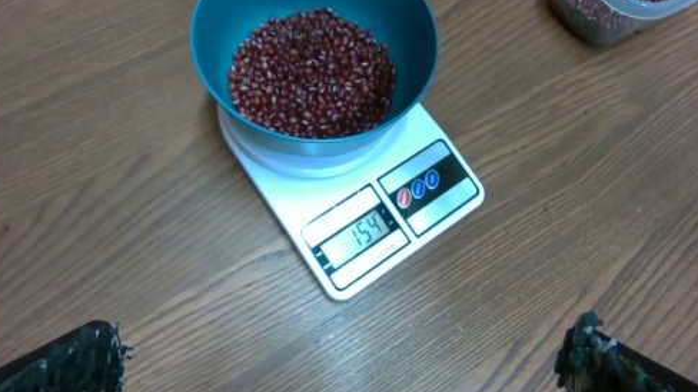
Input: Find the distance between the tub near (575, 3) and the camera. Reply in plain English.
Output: In camera coordinates, the tub near (575, 3) has a depth of 16.8 inches.
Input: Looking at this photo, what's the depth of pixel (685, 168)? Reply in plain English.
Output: The estimated depth of pixel (685, 168) from the camera is 16.6 inches.
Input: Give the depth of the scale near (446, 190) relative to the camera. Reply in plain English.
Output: The scene depth at the scale near (446, 190) is 14.6 inches.
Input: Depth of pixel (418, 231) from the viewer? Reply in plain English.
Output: Pixel (418, 231) is at a depth of 14.1 inches.
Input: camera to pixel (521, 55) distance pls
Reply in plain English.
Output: The camera sees pixel (521, 55) at a depth of 17.6 inches.
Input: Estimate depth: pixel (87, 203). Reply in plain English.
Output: Looking through the camera, pixel (87, 203) is about 14.0 inches away.
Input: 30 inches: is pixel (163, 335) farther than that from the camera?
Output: no
